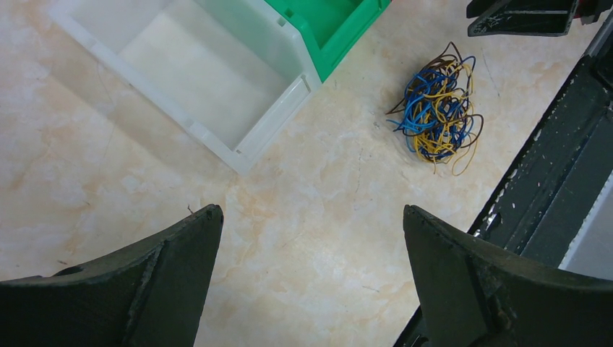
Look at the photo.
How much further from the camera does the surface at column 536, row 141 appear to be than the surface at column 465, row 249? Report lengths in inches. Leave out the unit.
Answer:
11.9
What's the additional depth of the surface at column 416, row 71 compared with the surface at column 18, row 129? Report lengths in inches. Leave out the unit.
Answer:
3.4
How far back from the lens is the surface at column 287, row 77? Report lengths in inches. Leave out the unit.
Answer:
12.6
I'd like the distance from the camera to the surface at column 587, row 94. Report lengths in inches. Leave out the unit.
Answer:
16.2
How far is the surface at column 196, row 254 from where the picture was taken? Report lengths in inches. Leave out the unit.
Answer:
4.6
